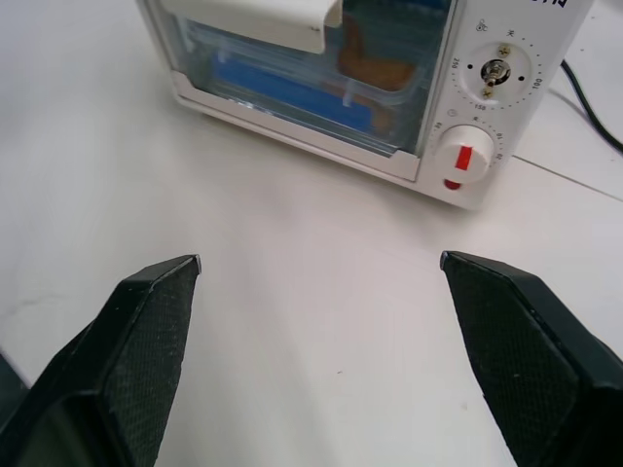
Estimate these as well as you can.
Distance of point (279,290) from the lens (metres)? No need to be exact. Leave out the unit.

0.29

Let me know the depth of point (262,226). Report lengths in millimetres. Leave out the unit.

324

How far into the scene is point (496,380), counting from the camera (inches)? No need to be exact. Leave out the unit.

3

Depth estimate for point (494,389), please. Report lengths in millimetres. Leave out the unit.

77

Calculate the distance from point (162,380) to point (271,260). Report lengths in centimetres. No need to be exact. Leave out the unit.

23

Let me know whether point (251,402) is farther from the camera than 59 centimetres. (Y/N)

N

